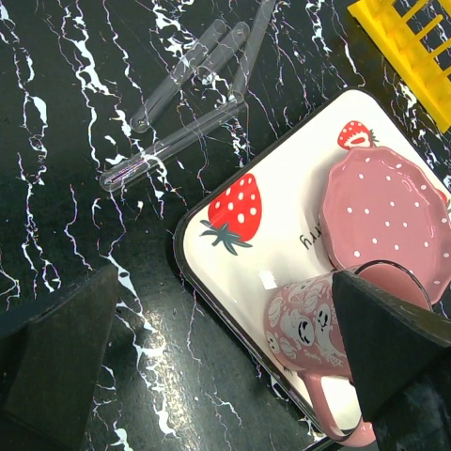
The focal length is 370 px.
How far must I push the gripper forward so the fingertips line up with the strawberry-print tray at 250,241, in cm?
14.5 cm forward.

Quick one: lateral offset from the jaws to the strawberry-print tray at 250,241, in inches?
0.8 in right or so.

